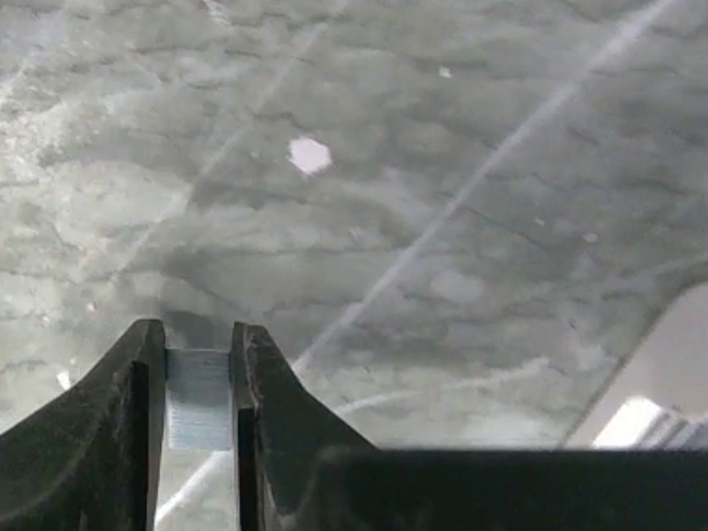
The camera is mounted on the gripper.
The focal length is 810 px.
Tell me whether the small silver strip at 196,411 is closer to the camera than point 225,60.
No
